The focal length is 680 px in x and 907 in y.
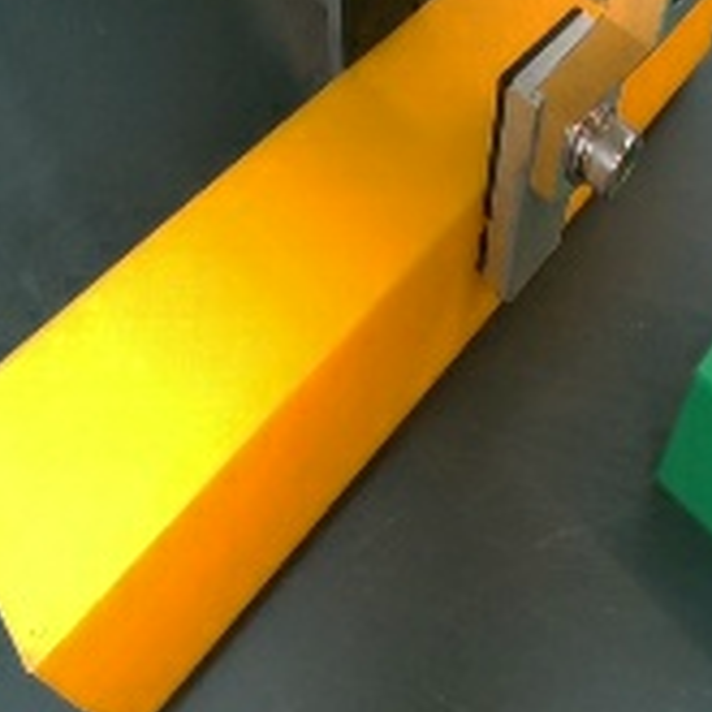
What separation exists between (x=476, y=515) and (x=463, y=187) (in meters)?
0.052

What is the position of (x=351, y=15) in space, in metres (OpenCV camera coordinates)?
(-0.001, -0.050, 0.131)

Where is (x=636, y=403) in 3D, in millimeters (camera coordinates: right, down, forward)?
(63, 8, 148)

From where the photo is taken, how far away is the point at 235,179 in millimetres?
123

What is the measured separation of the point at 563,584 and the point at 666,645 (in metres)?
0.020

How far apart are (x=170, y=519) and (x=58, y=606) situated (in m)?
0.016

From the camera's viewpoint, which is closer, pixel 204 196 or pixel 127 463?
pixel 127 463

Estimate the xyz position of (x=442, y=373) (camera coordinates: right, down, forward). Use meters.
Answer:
(0.020, 0.003, 0.156)

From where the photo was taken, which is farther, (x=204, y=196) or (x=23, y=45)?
(x=23, y=45)

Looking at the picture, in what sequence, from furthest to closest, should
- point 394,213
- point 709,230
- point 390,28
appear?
1. point 709,230
2. point 390,28
3. point 394,213

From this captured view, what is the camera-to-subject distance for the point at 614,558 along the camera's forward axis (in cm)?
13.3

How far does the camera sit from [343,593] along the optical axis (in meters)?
0.135

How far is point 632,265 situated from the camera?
16.6 centimetres

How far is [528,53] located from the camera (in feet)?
0.346

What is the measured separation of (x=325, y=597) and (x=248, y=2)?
106 millimetres

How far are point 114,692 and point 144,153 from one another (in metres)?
0.087

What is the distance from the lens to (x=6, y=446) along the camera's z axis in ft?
0.334

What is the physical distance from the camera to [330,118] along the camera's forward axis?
0.129 m

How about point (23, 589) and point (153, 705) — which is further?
point (153, 705)

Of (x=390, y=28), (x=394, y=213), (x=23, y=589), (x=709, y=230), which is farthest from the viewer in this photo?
(x=709, y=230)

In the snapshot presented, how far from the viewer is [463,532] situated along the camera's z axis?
13.8 centimetres

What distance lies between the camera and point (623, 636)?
0.126m

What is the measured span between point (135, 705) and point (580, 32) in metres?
0.111
